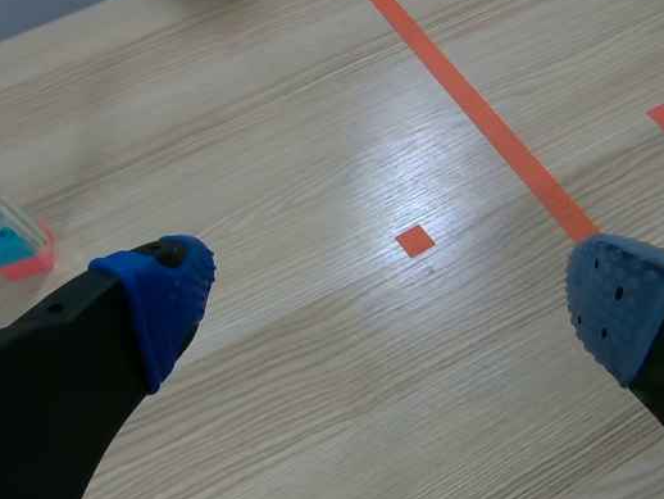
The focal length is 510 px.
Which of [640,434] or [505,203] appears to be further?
[505,203]

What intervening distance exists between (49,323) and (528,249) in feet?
1.017

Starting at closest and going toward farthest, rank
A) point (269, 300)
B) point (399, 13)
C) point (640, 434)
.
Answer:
point (640, 434)
point (269, 300)
point (399, 13)

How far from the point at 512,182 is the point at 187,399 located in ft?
0.863

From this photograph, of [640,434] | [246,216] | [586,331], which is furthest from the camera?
[246,216]

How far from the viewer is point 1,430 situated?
0.221 feet

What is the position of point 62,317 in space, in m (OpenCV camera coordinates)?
(-0.041, 0.010, 0.078)

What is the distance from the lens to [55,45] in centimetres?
48.1

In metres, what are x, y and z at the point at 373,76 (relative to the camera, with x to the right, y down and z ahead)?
(0.035, -0.144, 0.415)

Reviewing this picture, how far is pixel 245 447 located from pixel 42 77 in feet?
1.261

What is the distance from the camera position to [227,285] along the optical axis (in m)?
0.350

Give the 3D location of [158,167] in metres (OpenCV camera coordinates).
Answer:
(-0.137, -0.065, 0.401)

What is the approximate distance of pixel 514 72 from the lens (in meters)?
0.398

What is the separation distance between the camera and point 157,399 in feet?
1.054

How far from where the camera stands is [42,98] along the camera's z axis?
45.2cm

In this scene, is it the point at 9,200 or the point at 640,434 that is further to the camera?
the point at 9,200

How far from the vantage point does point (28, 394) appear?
71 mm

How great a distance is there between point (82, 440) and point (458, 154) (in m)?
0.334

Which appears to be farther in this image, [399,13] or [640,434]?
[399,13]

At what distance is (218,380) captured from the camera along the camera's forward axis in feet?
1.055

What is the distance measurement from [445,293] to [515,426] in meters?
0.089

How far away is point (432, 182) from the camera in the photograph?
36.4cm

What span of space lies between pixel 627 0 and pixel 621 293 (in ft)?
1.448
